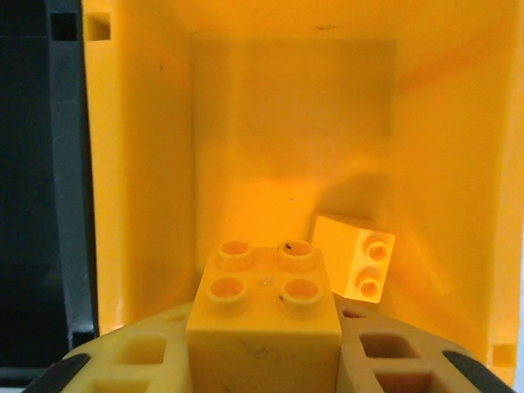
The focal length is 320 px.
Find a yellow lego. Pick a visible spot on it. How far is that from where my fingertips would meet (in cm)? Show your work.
Where the fingertips would meet: at (263, 318), depth ≈ 9.3 cm
Yellow lego: at (264, 333), depth ≈ 6.3 cm
Ahead = object depth − fingertip depth = 6.3 − 9.3 = -3.0 cm
Right of the fingertips ≈ 0.0 cm
Down from the fingertips ≈ -0.8 cm
Straight-line distance = √(ahead² + right² + down²) = √((-3.0)² + 0.0² + (-0.8)²) = 3.1 cm
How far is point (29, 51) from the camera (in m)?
0.158
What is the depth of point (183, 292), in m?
0.148
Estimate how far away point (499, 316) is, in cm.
9.1
